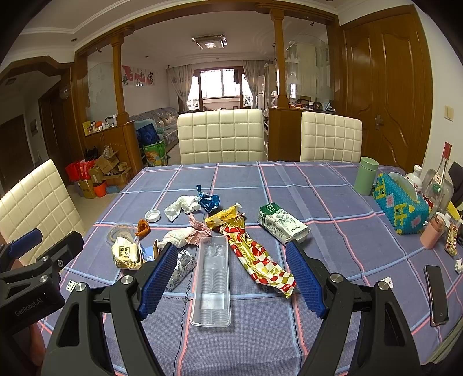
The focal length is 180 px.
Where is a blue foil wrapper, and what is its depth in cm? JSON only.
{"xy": [209, 202], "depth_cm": 42.4}
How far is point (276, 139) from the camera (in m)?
1.936
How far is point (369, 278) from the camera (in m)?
0.227
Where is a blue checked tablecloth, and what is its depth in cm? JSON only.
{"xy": [333, 220], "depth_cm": 37.6}
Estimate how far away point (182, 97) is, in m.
5.065
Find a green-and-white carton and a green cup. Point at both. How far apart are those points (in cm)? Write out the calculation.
Green-and-white carton: pixel (281, 224), depth ≈ 32.0 cm
Green cup: pixel (366, 175), depth ≈ 42.8 cm
Offset across the image ≈ 34.2 cm
Depth offset = 42.8 - 32.0 = 10.8 cm
Straight-line distance = √(offset across the image² + depth offset²) = √(34.2² + 10.8²) = 35.9 cm
